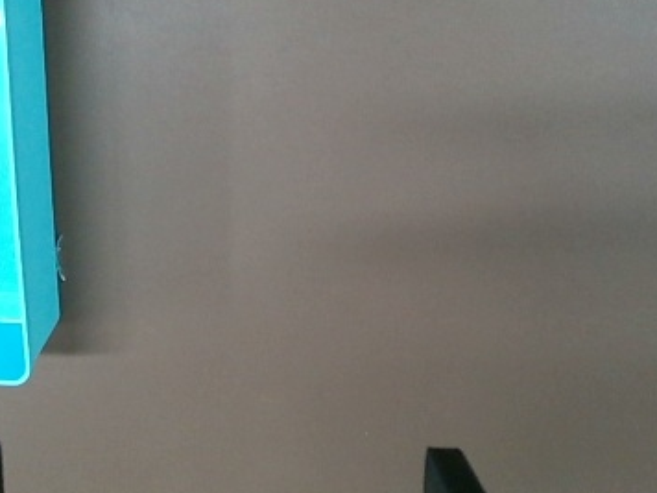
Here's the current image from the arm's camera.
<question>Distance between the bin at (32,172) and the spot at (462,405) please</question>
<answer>42.5cm</answer>
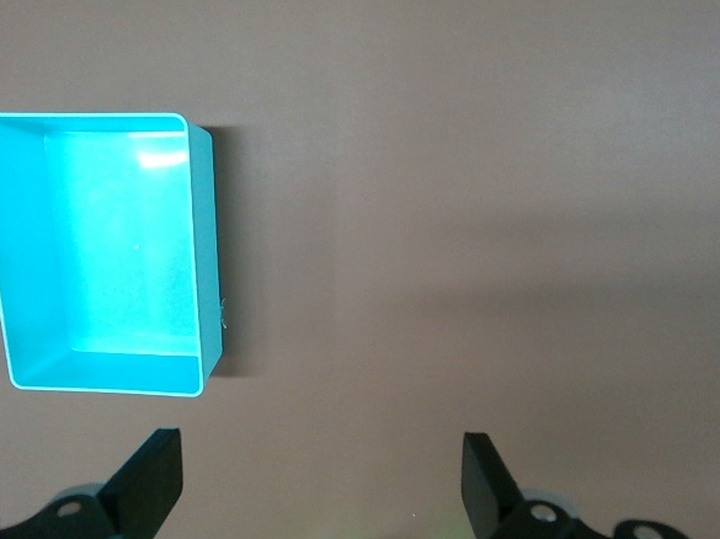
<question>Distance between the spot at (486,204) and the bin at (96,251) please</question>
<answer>51.8cm</answer>
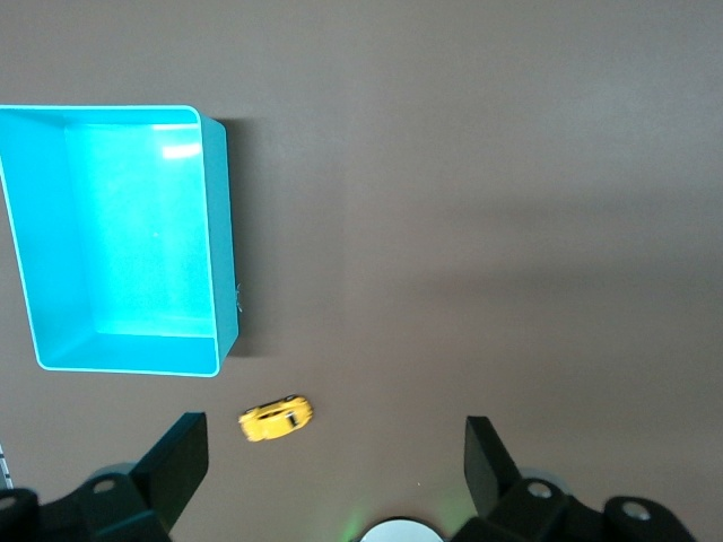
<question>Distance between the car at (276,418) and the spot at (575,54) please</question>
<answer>63.0cm</answer>
